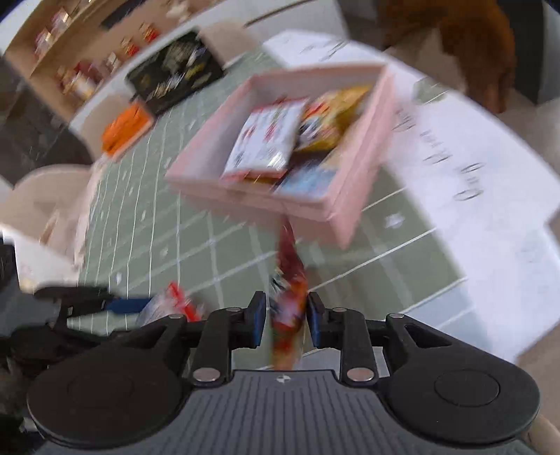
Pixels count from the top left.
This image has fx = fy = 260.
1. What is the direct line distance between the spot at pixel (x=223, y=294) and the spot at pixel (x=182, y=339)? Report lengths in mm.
144 millimetres
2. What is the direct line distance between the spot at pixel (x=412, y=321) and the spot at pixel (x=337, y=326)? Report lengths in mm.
28 millimetres
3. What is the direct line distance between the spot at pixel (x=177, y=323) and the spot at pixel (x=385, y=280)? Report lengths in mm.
143 millimetres
